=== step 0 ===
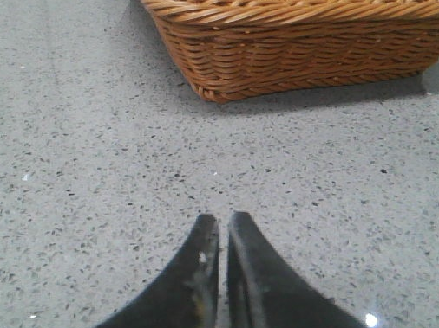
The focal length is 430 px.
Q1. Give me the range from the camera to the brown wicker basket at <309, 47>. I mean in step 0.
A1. 9.2 inches

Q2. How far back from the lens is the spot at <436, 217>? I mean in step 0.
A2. 7.6 inches

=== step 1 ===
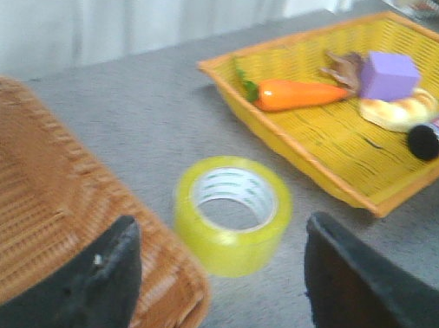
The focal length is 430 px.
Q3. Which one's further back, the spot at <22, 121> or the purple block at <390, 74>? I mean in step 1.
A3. the purple block at <390, 74>

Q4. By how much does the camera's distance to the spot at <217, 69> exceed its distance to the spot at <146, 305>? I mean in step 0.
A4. 6.5 inches

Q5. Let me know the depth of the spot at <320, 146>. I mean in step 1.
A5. 21.2 inches

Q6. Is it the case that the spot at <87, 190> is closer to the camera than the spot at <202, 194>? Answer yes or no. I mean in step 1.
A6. yes

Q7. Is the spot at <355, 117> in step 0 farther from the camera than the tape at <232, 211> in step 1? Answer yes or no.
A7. no

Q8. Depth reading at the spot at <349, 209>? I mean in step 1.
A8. 18.9 inches

